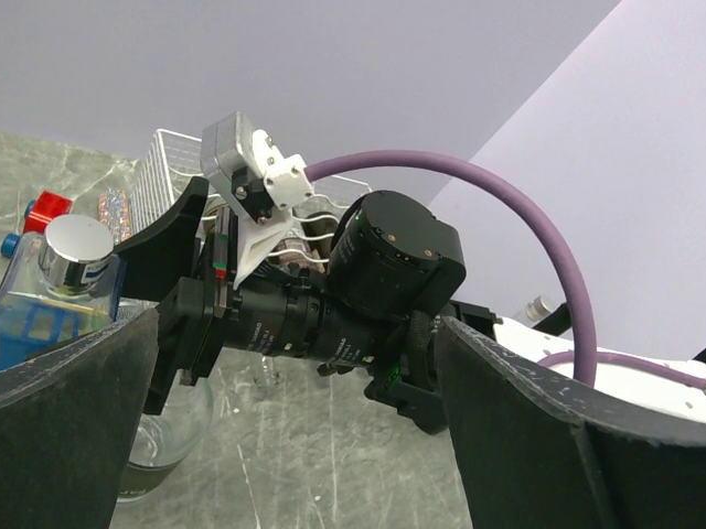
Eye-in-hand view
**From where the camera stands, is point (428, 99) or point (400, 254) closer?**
Point (400, 254)

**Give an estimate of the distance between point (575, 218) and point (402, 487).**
59.4 centimetres

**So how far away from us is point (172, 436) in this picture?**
37.6 centimetres

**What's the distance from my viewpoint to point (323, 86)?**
80.0 centimetres

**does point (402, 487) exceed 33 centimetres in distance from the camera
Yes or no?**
Yes

